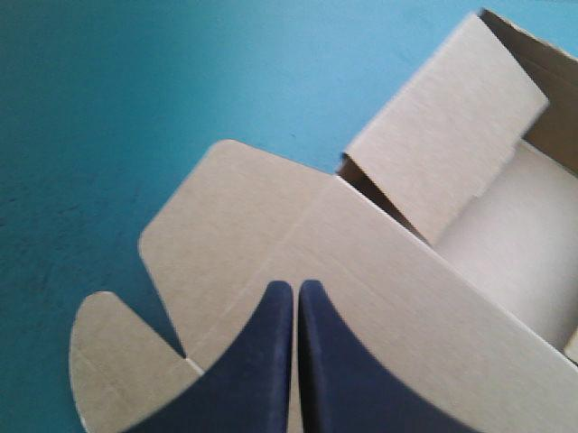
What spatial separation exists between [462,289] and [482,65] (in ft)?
0.685

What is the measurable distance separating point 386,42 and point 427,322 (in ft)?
1.147

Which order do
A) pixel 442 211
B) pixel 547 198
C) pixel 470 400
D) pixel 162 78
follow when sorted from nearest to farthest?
pixel 470 400 < pixel 442 211 < pixel 547 198 < pixel 162 78

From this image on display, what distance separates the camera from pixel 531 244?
0.413m

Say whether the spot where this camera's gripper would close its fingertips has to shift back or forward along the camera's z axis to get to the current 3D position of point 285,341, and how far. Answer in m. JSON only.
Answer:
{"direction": "back", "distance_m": 0.032}

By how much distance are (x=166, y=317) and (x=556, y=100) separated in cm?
39.6

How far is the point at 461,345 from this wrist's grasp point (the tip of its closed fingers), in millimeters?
191

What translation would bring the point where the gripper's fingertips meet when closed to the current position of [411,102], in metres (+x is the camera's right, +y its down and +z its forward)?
(0.099, -0.108, 0.242)

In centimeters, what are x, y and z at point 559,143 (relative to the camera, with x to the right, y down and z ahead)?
(26.3, -5.0, 43.6)

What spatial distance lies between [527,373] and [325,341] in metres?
0.232

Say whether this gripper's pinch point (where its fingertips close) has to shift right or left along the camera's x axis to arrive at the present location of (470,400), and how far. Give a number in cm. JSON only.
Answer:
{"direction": "right", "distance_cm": 10.5}

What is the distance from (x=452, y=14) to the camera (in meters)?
0.533

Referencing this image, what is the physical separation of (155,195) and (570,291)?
390 millimetres

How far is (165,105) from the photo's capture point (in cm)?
48.7

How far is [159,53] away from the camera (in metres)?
0.517

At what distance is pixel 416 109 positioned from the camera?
14.35 inches

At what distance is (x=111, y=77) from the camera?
1.653ft

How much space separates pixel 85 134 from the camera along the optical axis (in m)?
0.472

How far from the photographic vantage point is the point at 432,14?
533 mm

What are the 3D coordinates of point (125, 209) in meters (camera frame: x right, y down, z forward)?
(-0.158, 0.014, 0.435)

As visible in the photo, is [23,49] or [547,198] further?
[23,49]

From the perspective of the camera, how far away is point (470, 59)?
383 millimetres

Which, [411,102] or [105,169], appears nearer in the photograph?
[411,102]

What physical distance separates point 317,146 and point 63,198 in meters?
0.257

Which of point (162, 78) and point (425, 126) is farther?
point (162, 78)

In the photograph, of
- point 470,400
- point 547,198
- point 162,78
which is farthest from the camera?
point 162,78

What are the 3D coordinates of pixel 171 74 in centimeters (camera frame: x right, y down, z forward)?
(-13.1, -13.6, 50.4)
